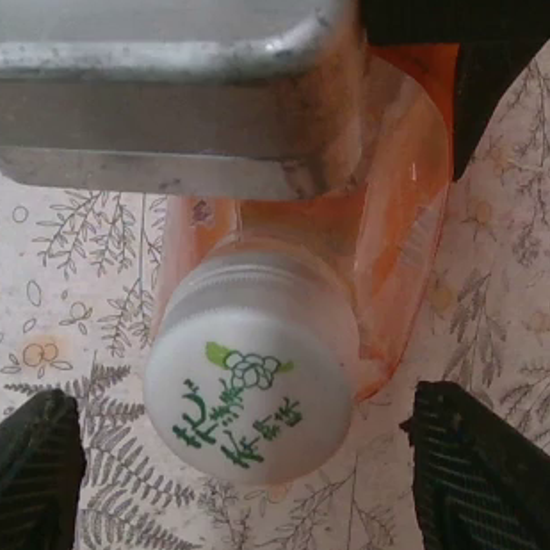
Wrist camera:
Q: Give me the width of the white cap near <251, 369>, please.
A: about 2.8 centimeters
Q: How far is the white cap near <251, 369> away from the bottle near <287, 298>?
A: about 1.0 centimeters
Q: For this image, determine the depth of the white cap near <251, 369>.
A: about 9.1 centimeters
